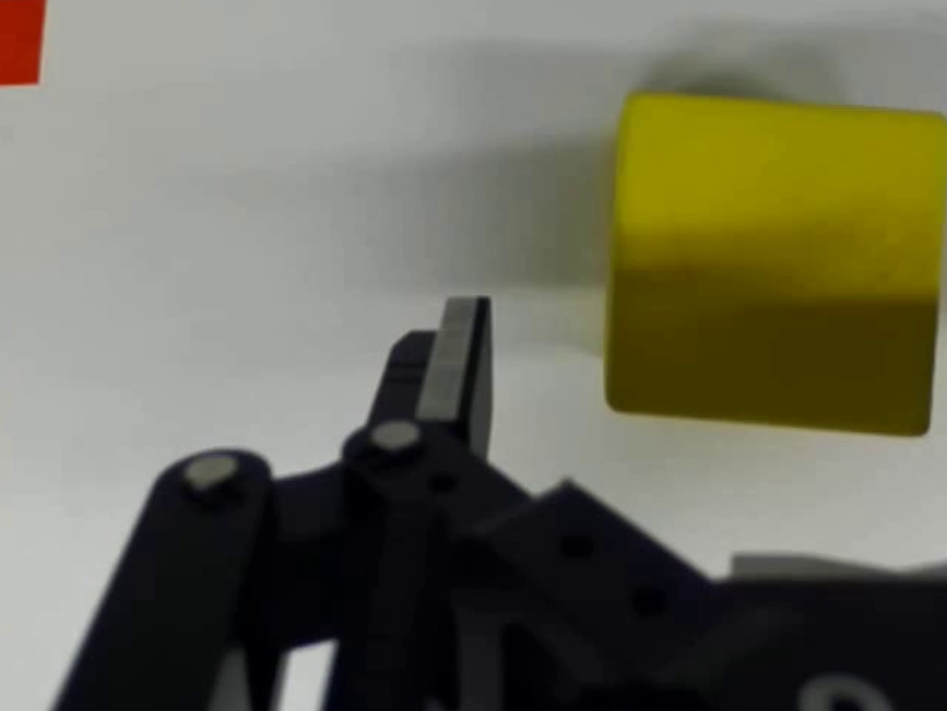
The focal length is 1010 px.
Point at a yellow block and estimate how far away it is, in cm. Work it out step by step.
Location: (779, 198)
Edge pixels: (613, 251), (938, 276)
Span in pixels = sqrt((938 - 613)^2 + (276 - 251)^2) = 326 px
Physical span: about 5.0 cm
Distance from the camera = focal length * physical span / span in pixels = 1010 * 5.0 / 326 = 15.5 cm
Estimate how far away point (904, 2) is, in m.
0.202
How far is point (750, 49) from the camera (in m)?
0.203
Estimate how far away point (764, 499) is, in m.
0.205
